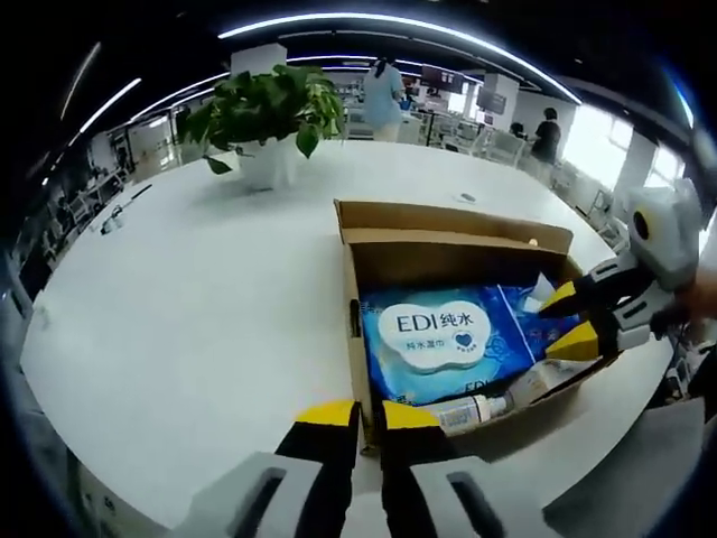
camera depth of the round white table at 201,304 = 24.7 centimeters
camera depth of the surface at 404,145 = 88.3 centimeters
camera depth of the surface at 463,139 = 363.9 centimeters
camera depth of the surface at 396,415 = 9.1 centimeters
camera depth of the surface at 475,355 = 18.7 centimeters
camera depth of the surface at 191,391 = 17.3 centimeters
